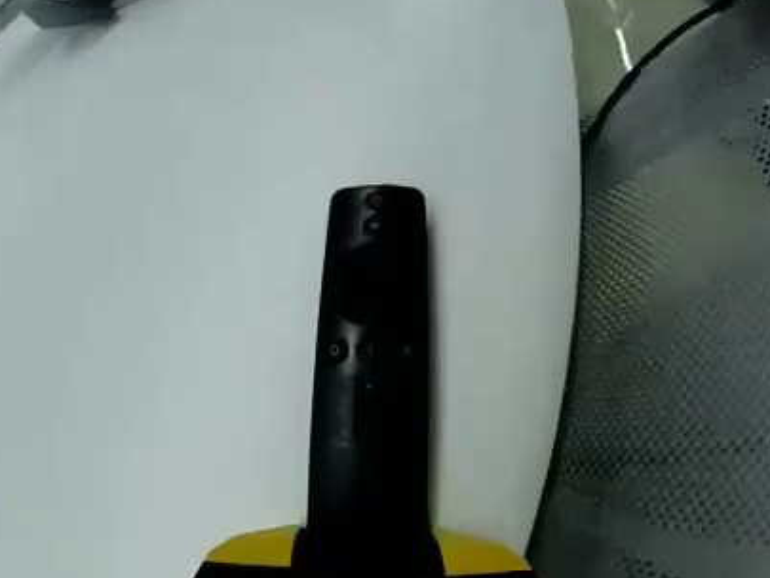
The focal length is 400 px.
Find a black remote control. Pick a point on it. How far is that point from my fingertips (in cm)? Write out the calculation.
Where the fingertips would meet: at (364, 482), depth: about 12.4 cm
Black remote control: at (365, 539), depth: about 10.3 cm
Forward = object depth - fingertip depth = 10.3 - 12.4 = -2.1 cm
Right of the fingertips: about 0.1 cm
Down from the fingertips: about 0.9 cm
Distance = sqrt(forward^2 + right^2 + down^2) = sqrt((-2.1)^2 + 0.1^2 + 0.9^2) = 2.3 cm
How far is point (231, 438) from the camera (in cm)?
13.8
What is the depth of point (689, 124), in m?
0.118
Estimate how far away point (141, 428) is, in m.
0.139
